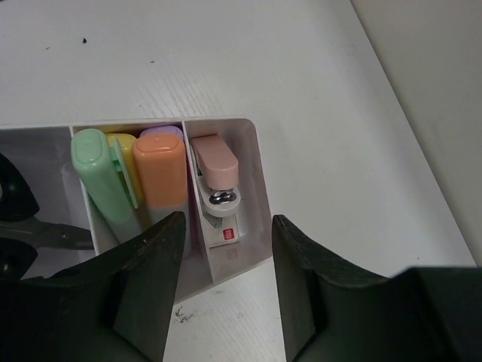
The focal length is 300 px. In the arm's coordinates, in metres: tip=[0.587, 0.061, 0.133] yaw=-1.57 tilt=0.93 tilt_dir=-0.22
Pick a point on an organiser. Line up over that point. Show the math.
Organiser: at (39, 151)
Going straight down, the gripper lands at: (206, 211)
Error right in the picture ≈ -0.085 m
Error up in the picture ≈ 0.032 m
Picture right, in the arm's axes = (cos(yaw), sin(yaw)) = (cos(-1.57), sin(-1.57)) = (0.001, -1.000)
Picture up, in the arm's axes = (-sin(yaw), cos(yaw)) = (1.000, 0.001)
Move = error right · picture right + error up · picture up = -0.085 · (0.001, -1.000) + 0.032 · (1.000, 0.001) = (0.032, 0.085) m
Goal = tip + move = (0.587, 0.061) + (0.032, 0.085) = (0.619, 0.146) m
Distance to move = √(0.032² + 0.085²) = 0.091 m
Lined up already (within 0.02 m)? 0.091 ≥ 0.02, so no
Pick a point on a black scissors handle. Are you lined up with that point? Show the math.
Black scissors handle: at (19, 205)
Going straight down, the gripper lands at: (206, 211)
Error right in the picture ≈ -0.095 m
Error up in the picture ≈ 0.007 m
Picture right, in the arm's axes = (cos(yaw), sin(yaw)) = (cos(-1.57), sin(-1.57)) = (0.001, -1.000)
Picture up, in the arm's axes = (-sin(yaw), cos(yaw)) = (1.000, 0.001)
Move = error right · picture right + error up · picture up = -0.095 · (0.001, -1.000) + 0.007 · (1.000, 0.001) = (0.007, 0.095) m
Goal = tip + move = (0.587, 0.061) + (0.007, 0.095) = (0.594, 0.156) m
Distance to move = √(0.007² + 0.095²) = 0.095 m
Lined up (within 0.02 m)? 0.095 ≥ 0.02, so no
